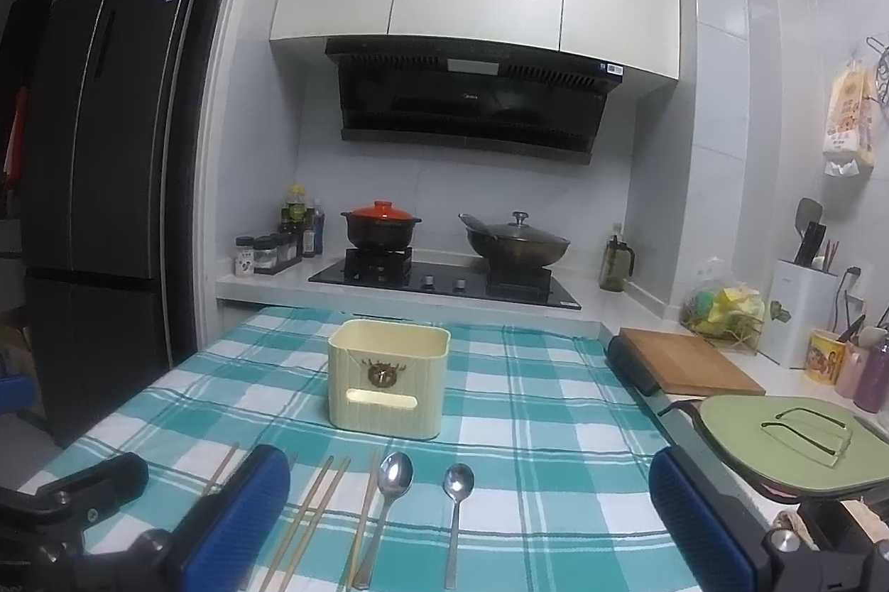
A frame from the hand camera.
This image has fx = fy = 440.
### If the smaller spoon near (457, 478) were moved halfway toward the wooden chopstick near (315, 520), would it then be right of the wooden chopstick near (315, 520) in the camera's view? Answer in JSON.
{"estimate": "yes"}

### To put the smaller spoon near (457, 478) on the opposite side of the wooden chopstick near (315, 520) in the camera's view, should it be moved right or left? Answer in JSON.
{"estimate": "left"}

